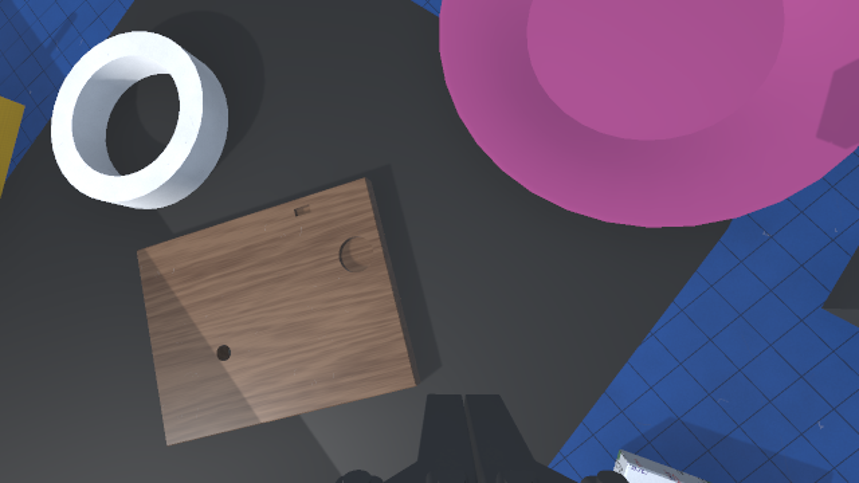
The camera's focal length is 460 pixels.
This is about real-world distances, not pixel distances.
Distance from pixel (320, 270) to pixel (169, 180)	10 cm
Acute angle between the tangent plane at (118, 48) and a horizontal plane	0 deg
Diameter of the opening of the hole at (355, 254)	2 cm
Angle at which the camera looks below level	77 deg
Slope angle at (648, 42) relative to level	0 deg
